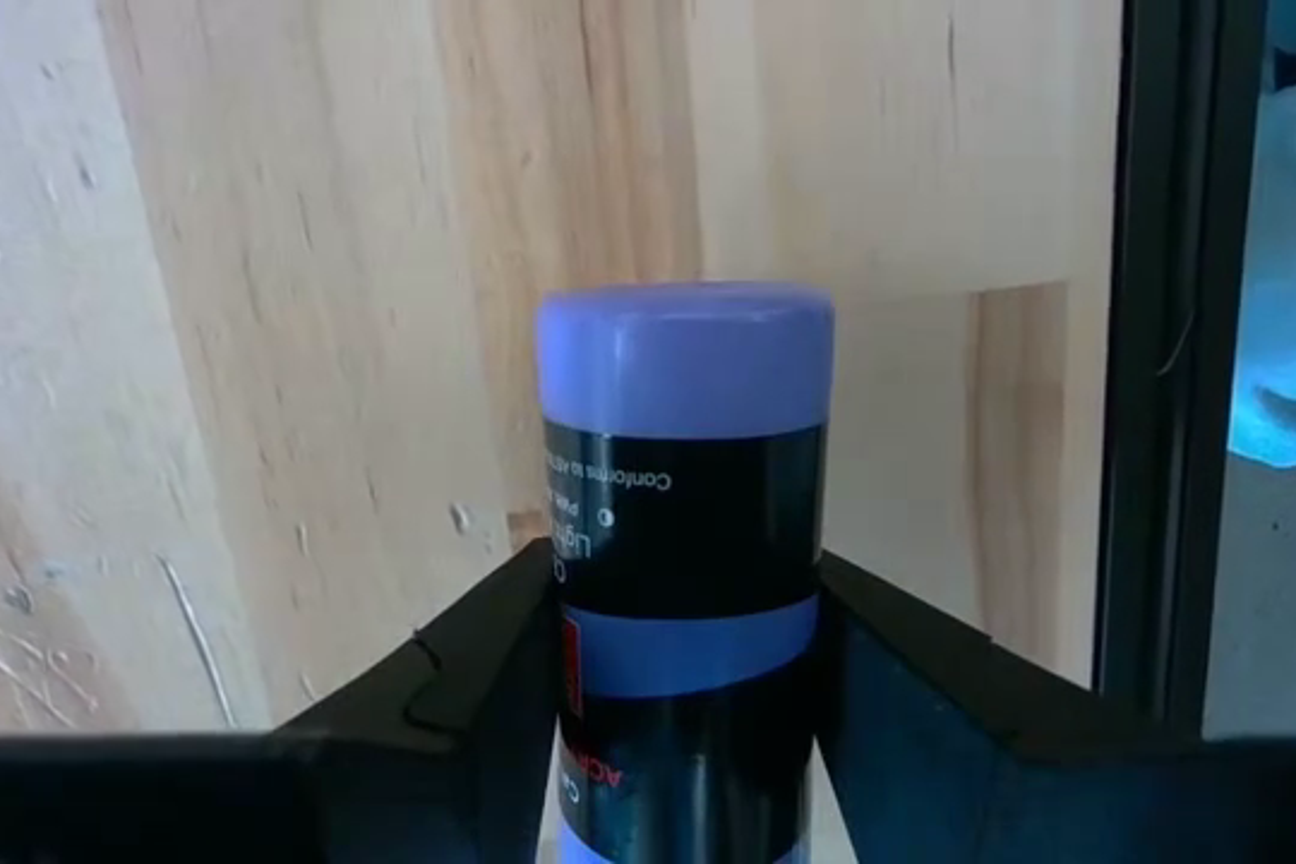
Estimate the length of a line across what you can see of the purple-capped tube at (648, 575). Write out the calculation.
Actual span: about 2.9 cm
Edges: (556, 578), (818, 571)
Span in pixels = sqrt((818 - 556)^2 + (578 - 571)^2) = 262 px
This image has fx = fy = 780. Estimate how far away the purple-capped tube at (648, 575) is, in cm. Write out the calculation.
Depth = focal length * actual span / span in pixels = 780 * 2.9 / 262 = 8.6 cm
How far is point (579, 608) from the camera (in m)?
0.086
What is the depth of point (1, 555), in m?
0.119
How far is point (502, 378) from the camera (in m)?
0.118
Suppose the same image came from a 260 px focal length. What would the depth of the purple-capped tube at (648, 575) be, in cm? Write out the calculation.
Depth = focal length * actual span / span in pixels = 260 * 2.9 / 262 = 2.9 cm
